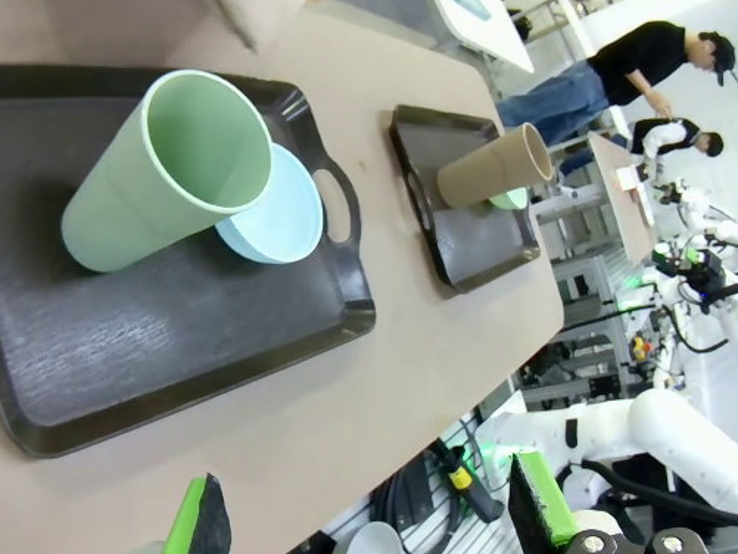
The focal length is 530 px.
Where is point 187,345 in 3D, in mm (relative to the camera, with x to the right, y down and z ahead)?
(-145, 54, 405)

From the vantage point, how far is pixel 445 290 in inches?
29.64

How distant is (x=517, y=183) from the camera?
72.9 cm

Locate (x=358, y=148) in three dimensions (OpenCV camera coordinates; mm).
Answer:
(-12, -166, 669)

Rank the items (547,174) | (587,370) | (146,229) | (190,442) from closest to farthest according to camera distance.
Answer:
(146,229) → (190,442) → (547,174) → (587,370)

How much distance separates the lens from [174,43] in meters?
0.47

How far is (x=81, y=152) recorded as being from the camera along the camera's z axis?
1.203ft

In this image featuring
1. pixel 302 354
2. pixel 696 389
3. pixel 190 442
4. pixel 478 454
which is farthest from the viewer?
pixel 696 389

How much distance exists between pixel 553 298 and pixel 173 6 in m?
0.94

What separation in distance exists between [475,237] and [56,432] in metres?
0.70

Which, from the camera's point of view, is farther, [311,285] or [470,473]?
[470,473]

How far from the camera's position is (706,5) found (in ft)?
9.95

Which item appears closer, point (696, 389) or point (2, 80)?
point (2, 80)

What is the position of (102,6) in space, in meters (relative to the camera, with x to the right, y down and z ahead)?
(-0.242, -0.255, 0.407)

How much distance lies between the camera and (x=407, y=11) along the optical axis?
2.98 metres

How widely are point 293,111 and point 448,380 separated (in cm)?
40.0

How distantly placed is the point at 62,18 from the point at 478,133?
780 millimetres

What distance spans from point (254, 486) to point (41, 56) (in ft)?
1.33

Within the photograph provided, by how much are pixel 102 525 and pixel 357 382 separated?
1.012ft

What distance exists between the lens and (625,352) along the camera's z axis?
2.45 m

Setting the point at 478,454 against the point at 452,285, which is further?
the point at 478,454

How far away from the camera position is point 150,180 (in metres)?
0.25

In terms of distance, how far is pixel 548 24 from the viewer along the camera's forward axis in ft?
11.26
